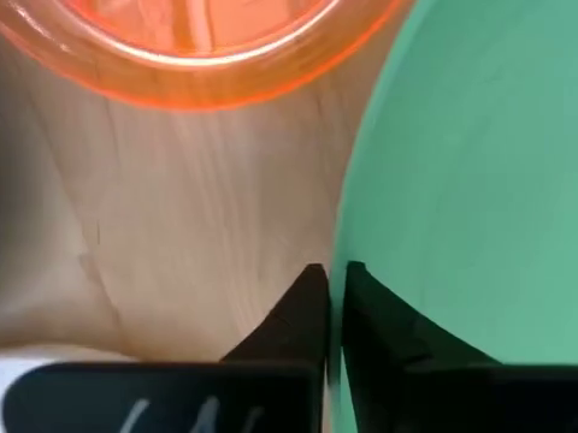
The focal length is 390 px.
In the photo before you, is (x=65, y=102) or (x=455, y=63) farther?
(x=65, y=102)

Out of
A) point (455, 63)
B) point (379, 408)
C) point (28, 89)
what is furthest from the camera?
point (28, 89)

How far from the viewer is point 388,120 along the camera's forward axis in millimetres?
114

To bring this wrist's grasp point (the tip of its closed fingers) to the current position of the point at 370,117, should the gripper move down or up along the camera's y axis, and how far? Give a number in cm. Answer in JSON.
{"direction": "up", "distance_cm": 5.0}

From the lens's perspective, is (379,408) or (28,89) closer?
(379,408)

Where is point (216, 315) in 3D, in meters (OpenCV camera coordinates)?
(-0.029, 0.039, 0.154)

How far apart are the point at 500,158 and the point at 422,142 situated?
2.8cm

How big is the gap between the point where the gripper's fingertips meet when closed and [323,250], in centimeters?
3.5

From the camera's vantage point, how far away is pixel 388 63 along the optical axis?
11.6 cm

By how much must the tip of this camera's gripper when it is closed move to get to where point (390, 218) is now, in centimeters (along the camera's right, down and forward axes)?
(1.9, -1.9, 1.3)

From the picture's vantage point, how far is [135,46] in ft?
0.409

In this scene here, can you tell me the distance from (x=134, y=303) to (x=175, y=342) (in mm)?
23

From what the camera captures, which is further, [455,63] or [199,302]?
[199,302]

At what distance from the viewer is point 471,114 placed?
117 millimetres

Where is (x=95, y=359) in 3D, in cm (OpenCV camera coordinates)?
(-8.0, 5.9, 16.1)

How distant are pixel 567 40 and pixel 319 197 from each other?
0.089 meters

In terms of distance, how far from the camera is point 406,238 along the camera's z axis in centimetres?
12.5

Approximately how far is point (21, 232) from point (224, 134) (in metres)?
0.088

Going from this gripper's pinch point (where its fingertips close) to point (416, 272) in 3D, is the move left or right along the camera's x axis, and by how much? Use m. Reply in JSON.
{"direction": "right", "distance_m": 0.030}

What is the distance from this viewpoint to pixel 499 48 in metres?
0.112

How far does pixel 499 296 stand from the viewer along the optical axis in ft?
0.444

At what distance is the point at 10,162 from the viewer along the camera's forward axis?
5.53 inches

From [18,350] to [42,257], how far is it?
0.040 meters

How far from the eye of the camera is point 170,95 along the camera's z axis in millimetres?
126

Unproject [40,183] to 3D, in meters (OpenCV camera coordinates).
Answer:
(-0.090, -0.012, 0.142)

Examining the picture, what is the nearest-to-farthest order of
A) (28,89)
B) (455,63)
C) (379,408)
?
(379,408) → (455,63) → (28,89)

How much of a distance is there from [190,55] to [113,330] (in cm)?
11.0
